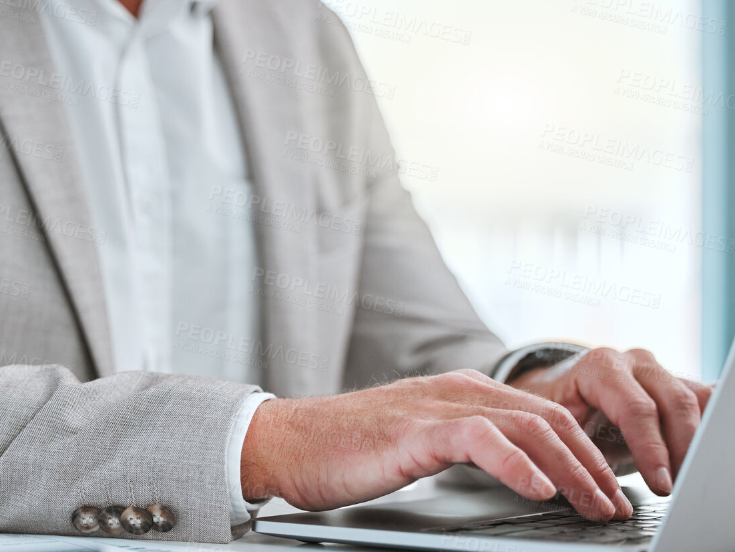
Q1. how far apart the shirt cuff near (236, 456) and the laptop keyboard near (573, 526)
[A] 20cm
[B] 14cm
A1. [A] 20cm

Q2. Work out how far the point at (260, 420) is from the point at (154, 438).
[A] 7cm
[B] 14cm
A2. [A] 7cm

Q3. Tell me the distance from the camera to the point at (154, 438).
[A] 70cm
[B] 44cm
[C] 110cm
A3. [A] 70cm

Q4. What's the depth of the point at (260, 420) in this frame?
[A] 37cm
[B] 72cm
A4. [B] 72cm

